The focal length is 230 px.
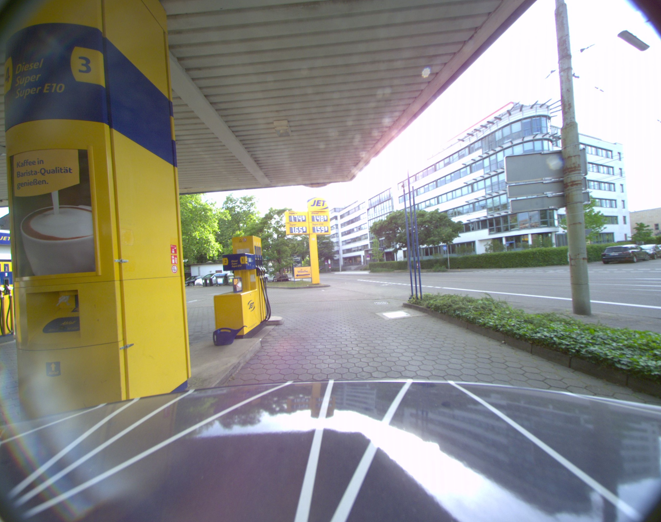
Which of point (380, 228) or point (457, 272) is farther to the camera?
point (380, 228)

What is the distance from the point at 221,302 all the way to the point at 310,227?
1639cm

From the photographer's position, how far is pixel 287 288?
19.3 metres

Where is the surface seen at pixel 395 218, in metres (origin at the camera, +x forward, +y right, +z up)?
(33.15, 9.27, 5.99)

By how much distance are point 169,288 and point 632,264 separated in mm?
32014

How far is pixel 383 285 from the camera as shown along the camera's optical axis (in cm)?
1927

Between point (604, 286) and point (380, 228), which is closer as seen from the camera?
point (604, 286)

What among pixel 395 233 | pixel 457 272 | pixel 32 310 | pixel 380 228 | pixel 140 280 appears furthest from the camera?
pixel 395 233

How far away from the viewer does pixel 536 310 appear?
7.29 m

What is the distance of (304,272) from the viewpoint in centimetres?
2353

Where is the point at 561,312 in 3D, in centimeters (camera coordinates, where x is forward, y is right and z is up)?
(696, 700, -157)

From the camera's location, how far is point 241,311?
4.75 metres

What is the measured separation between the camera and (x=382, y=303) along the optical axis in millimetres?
10435

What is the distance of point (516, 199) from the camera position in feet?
20.6

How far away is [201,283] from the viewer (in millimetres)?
28365

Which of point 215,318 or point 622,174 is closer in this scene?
point 215,318

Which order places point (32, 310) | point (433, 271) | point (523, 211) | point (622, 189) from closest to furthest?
point (32, 310) → point (523, 211) → point (433, 271) → point (622, 189)

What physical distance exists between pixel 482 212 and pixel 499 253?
41.2ft

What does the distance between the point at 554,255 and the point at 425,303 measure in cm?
2509

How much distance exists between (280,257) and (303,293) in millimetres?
12378

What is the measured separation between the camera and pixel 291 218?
66.7ft

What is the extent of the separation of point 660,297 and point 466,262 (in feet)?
75.8

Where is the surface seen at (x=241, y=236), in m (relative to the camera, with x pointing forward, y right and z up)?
(27.99, -10.65, 2.87)
